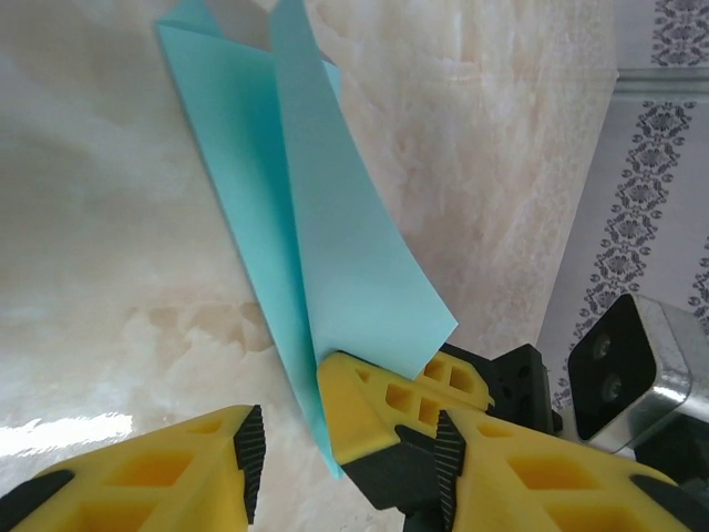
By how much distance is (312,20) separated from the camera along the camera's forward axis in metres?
0.155

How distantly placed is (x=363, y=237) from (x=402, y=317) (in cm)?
3.1

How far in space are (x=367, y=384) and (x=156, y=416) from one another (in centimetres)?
7.2

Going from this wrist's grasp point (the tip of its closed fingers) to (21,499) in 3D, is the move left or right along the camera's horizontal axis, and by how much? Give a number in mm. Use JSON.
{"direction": "left", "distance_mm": 44}

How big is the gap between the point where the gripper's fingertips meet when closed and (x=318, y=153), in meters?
0.075

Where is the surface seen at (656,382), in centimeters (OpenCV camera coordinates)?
(8.7, 3.2, 12.1)

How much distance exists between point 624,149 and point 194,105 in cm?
79.7

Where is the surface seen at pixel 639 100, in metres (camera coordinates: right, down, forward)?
(0.488, -0.283, 0.719)

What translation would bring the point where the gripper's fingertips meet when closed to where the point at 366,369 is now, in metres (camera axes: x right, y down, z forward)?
(0.006, 0.003, 0.068)

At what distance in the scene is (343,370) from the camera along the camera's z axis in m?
0.160

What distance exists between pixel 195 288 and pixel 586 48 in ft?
1.693

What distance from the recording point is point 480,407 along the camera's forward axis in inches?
6.55

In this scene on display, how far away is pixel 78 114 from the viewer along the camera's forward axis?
0.104 metres

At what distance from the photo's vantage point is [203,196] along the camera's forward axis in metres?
0.137

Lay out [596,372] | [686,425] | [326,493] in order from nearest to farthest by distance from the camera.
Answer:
[686,425]
[596,372]
[326,493]

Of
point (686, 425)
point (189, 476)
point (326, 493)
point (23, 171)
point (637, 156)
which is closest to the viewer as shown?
point (189, 476)

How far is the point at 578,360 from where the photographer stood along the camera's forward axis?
0.541 feet

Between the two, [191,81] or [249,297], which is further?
[249,297]

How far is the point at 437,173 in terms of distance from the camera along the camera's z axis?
0.856ft

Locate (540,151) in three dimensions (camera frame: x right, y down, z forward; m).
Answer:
(0.188, -0.116, 0.424)

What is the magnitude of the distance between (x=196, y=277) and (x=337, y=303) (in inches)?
1.86

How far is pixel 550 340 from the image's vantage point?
727 mm

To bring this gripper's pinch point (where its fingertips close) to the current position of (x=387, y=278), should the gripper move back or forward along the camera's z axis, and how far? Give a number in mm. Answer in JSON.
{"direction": "forward", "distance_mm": 42}

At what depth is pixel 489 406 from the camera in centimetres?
16.9

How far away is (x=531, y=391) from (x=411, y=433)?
0.066 metres

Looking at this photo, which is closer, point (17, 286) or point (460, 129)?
point (17, 286)

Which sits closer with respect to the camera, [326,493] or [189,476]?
[189,476]
